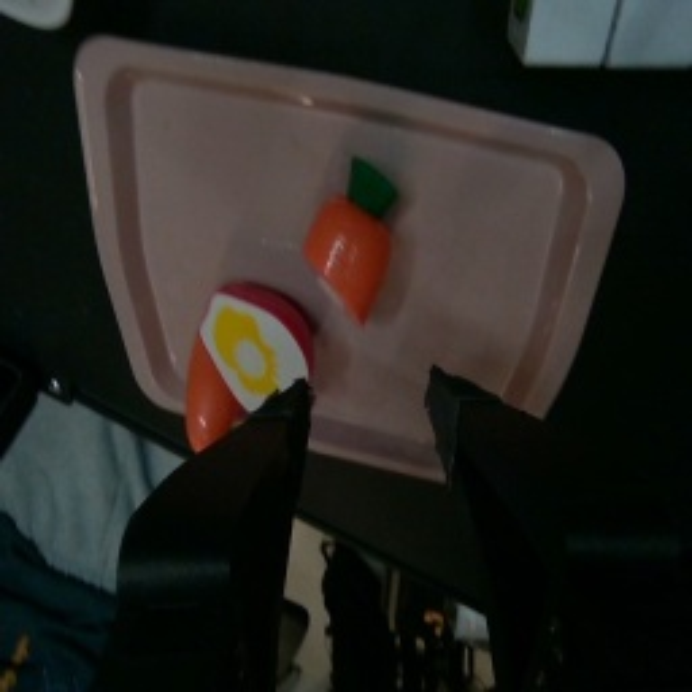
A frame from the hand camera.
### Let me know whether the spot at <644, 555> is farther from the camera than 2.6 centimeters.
yes

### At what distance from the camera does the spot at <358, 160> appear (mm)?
143 millimeters

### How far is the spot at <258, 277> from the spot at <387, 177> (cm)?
6.0 centimeters

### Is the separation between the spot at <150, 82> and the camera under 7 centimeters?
no

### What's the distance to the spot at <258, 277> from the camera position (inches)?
6.7 inches

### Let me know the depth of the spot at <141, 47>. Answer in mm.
140 millimeters

